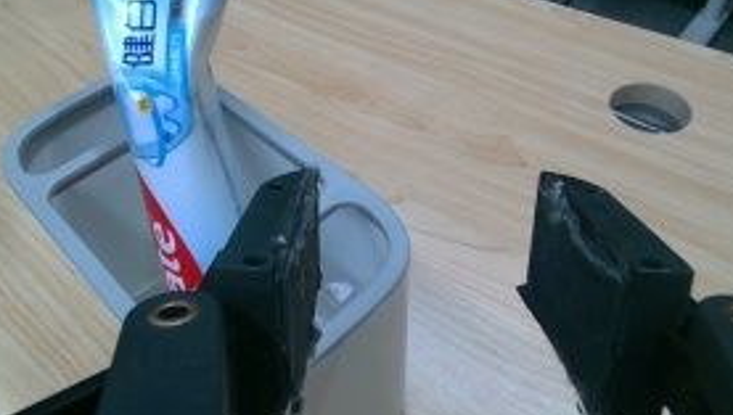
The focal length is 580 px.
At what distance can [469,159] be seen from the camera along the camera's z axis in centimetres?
33.9

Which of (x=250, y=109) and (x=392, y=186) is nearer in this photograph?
(x=250, y=109)

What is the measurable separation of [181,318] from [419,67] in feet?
1.151

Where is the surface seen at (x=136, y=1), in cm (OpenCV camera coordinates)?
(-6.8, -6.1, 17.1)

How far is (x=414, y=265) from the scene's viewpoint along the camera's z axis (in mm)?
296

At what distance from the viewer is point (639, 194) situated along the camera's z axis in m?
0.314

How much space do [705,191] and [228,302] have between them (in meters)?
0.315

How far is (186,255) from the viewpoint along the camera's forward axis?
0.187 metres

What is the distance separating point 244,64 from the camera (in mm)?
413

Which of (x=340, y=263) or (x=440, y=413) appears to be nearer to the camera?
(x=340, y=263)

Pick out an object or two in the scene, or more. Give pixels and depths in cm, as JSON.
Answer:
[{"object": "toothpaste tube", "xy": [165, 80], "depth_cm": 17.1}]

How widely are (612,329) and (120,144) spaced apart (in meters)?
0.177

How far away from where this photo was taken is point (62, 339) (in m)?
0.283

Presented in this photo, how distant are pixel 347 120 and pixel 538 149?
12.0 cm

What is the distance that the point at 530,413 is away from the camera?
9.60 inches

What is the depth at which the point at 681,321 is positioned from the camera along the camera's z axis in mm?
73

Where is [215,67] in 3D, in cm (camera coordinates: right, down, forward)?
(-10.8, -10.1, 41.3)

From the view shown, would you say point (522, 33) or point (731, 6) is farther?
point (731, 6)
